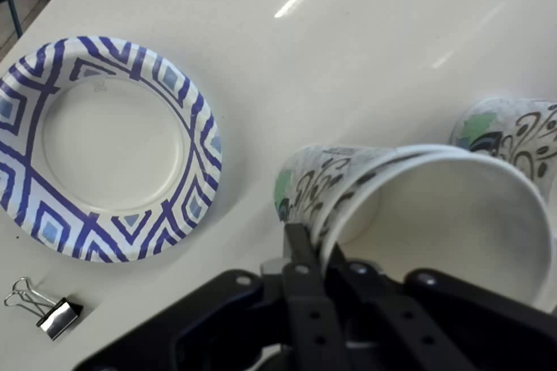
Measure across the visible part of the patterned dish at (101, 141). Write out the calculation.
True span: about 14.7 cm
Edge pixels: (101, 37), (101, 260)
Span in pixels = 260 - 37 = 223 px
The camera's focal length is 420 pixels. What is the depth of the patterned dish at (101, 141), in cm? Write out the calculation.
Distance = focal length * true span / span in pixels = 420 * 14.7 / 223 = 27.7 cm
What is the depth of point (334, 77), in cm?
29.8
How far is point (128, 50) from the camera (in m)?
0.244
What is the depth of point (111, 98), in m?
0.286
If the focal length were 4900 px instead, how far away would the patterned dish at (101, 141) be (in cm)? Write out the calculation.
Distance = focal length * true span / span in pixels = 4900 * 14.7 / 223 = 323.0 cm
